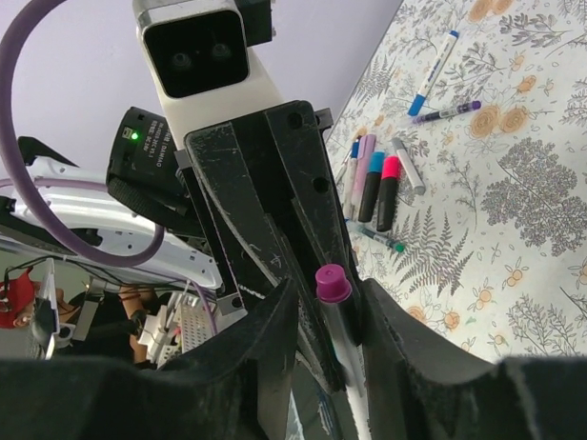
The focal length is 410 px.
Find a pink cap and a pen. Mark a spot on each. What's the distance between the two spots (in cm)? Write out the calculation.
Pink cap: pixel (393, 162), depth ≈ 56.5 cm
Pen: pixel (443, 54), depth ≈ 55.5 cm
Difference in the image plane ≈ 15.9 cm
Depth difference = 56.5 - 55.5 = 1.0 cm
Distance = sqrt(difference in the image plane^2 + depth difference^2) = sqrt(15.9^2 + 1.0^2) = 15.9 cm
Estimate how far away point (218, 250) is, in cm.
21.1
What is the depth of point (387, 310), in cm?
10.5
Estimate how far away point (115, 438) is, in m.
0.03
